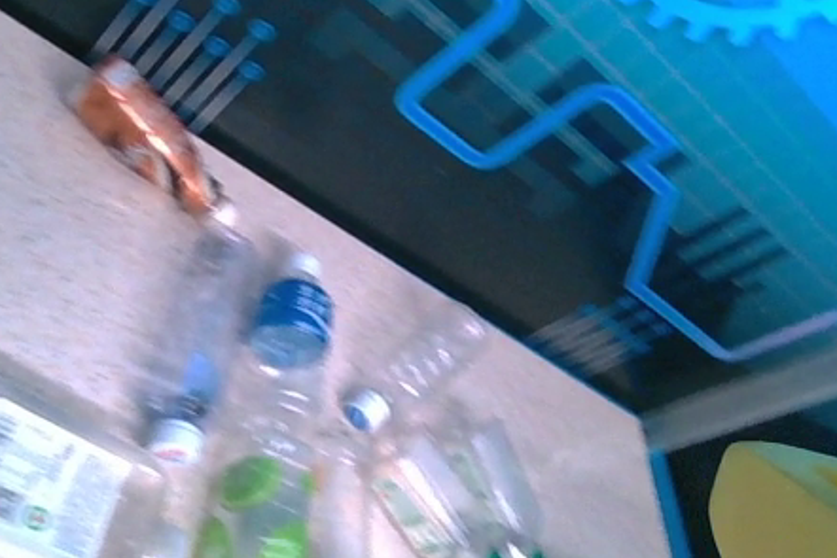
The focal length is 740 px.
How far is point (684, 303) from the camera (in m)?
0.857
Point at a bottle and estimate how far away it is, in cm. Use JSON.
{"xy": [451, 337], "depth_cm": 68.2}
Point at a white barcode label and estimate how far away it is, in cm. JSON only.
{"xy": [55, 485], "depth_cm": 39.0}
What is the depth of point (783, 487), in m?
0.079
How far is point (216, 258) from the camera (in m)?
0.561
